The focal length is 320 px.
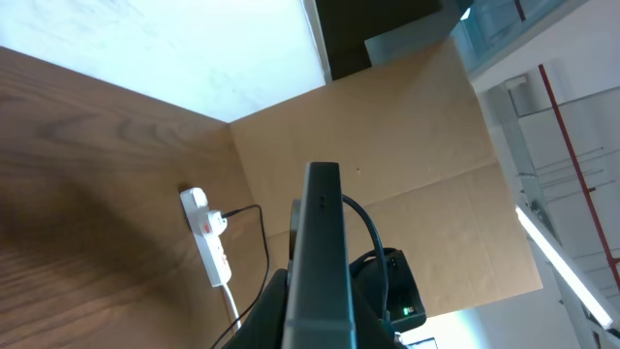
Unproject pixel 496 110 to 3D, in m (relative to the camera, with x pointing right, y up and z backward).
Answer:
(1.918, 0.676, -3.259)

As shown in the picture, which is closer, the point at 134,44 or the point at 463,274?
the point at 134,44

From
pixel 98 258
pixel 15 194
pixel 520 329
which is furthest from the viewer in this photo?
pixel 520 329

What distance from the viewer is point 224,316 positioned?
64.6 cm

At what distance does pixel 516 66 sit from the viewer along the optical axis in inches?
98.43

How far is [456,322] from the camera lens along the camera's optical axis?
11.185 feet

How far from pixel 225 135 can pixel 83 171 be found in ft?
1.960

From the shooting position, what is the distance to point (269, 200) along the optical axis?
1.055 meters

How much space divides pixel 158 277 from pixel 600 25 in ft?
8.881

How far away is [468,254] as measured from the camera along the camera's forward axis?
3.169 feet

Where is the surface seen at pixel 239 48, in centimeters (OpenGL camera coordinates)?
(-13.5, 23.4, -58.4)

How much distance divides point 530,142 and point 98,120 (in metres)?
3.375

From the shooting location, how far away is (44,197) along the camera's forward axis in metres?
0.358

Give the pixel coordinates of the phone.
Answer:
[322,253]

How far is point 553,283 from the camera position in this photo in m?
3.280

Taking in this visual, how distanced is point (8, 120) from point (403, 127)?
89.5 centimetres

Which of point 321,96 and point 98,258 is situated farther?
point 321,96

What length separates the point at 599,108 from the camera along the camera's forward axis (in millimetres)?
2676
